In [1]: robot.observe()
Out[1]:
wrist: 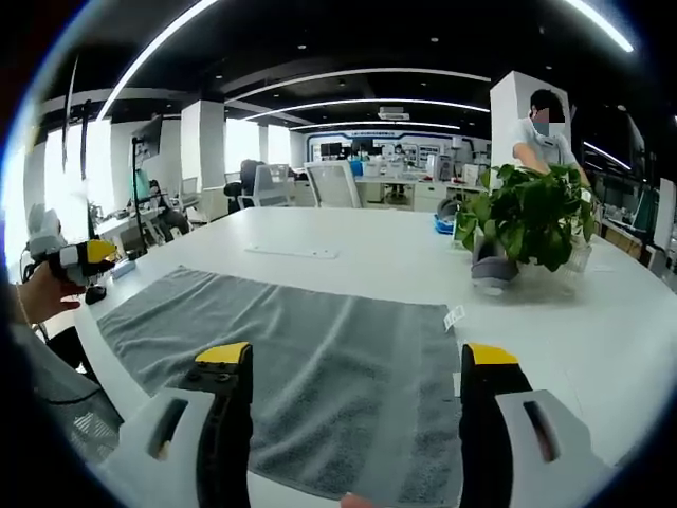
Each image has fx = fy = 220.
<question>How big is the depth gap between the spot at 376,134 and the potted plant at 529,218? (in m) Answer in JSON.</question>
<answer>{"result_m": 5.58}</answer>
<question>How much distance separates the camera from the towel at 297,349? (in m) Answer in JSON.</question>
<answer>{"result_m": 0.29}</answer>
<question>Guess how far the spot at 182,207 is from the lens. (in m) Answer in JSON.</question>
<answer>{"result_m": 3.26}</answer>
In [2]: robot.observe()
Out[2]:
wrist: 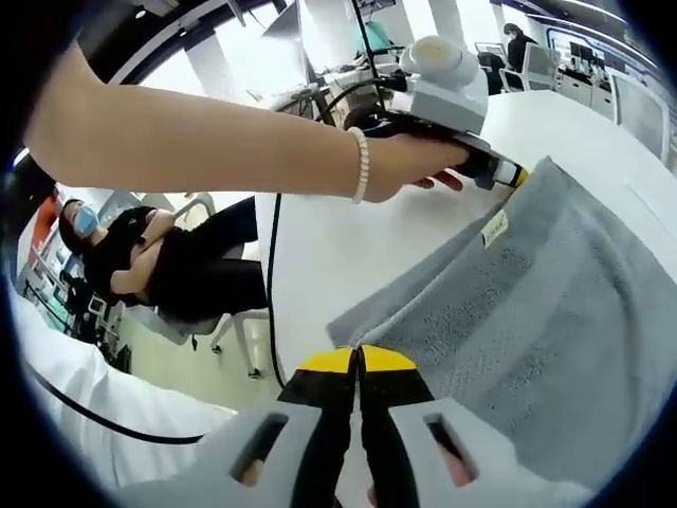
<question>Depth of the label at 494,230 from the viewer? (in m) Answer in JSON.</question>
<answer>{"result_m": 0.18}</answer>
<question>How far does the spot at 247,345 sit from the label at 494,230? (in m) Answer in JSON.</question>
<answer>{"result_m": 1.08}</answer>
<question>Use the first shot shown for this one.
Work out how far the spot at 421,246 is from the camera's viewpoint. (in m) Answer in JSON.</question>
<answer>{"result_m": 0.67}</answer>
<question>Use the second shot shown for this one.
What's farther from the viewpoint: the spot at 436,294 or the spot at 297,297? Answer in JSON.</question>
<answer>{"result": "spot at 297,297"}</answer>
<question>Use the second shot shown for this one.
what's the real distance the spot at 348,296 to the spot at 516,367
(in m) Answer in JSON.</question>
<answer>{"result_m": 0.15}</answer>
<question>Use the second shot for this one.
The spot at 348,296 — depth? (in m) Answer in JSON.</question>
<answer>{"result_m": 0.19}</answer>
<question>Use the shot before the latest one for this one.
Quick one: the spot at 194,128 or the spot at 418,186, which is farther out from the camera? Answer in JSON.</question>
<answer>{"result": "spot at 194,128"}</answer>
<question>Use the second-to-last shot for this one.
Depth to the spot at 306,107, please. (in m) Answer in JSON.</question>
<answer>{"result_m": 5.08}</answer>
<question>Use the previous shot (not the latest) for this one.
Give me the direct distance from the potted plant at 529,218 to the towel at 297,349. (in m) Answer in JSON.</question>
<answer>{"result_m": 0.50}</answer>
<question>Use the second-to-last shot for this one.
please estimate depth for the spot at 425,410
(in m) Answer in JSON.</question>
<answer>{"result_m": 0.19}</answer>
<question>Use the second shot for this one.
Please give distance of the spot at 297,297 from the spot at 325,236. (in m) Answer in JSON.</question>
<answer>{"result_m": 0.08}</answer>
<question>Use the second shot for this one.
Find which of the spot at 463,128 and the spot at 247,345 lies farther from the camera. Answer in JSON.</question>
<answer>{"result": "spot at 247,345"}</answer>
